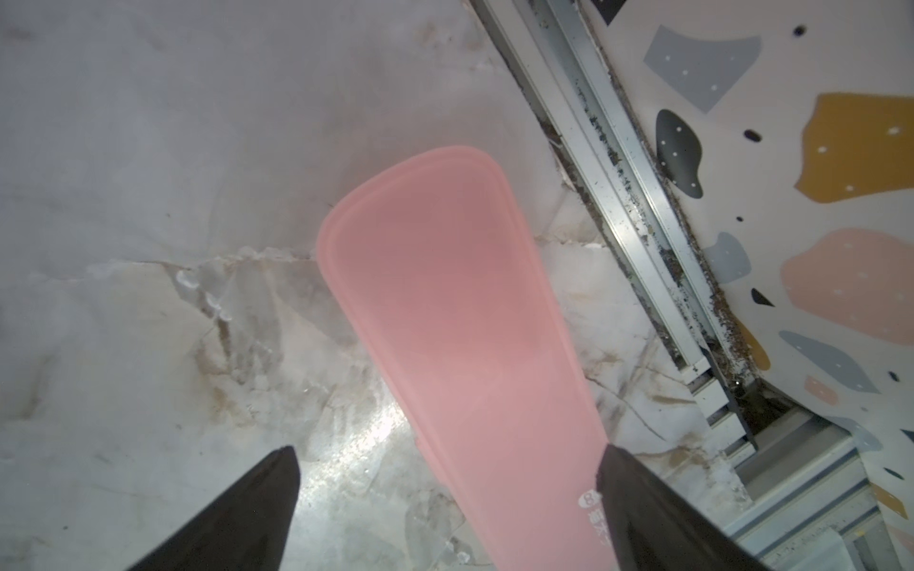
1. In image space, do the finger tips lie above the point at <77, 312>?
no
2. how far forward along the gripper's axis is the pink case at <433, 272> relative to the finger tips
roughly 45 mm
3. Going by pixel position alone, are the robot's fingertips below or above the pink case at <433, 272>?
below
